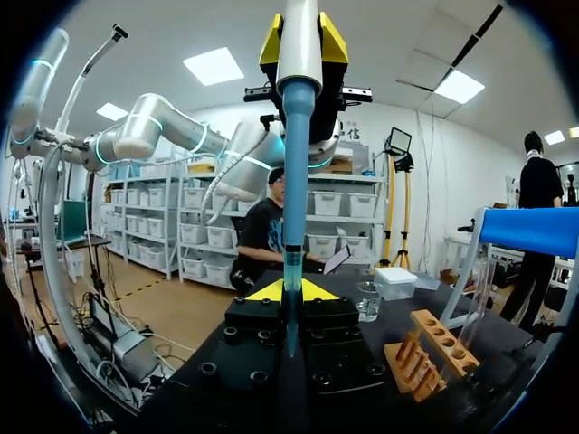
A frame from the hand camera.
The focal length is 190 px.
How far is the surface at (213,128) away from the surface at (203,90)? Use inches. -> 25.2 in
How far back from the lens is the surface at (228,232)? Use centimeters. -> 192.2 cm
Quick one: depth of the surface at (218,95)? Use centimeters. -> 230.3 cm
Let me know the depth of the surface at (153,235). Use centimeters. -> 209.3 cm
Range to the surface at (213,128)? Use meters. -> 2.556 m
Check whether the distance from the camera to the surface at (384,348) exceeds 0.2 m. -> yes
